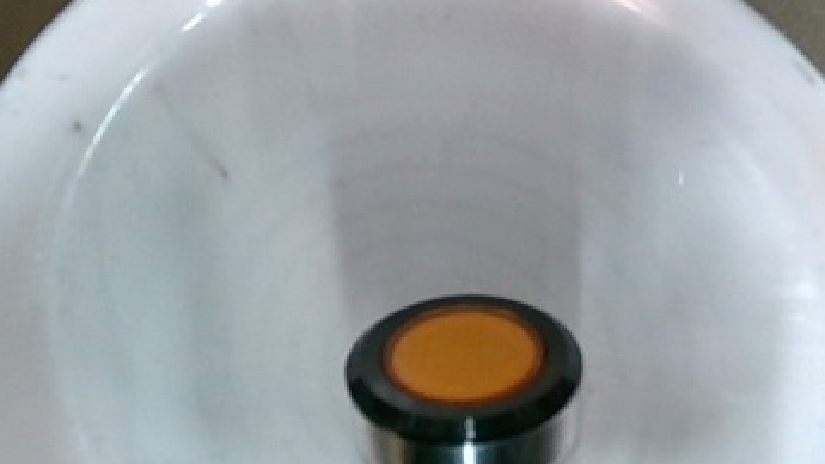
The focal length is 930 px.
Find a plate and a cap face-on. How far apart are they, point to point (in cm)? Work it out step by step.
Plate: at (350, 104), depth ≈ 16.8 cm
Cap face-on: at (462, 381), depth ≈ 13.1 cm
Gap in the image plane ≈ 5.0 cm
Depth gap = 16.8 - 13.1 = 3.7 cm
Total distance = √(gap in the image plane² + depth gap²) = √(5.0² + 3.7²) = 6.2 cm
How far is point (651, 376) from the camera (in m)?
0.179
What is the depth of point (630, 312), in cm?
17.5
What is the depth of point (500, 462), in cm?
12.4
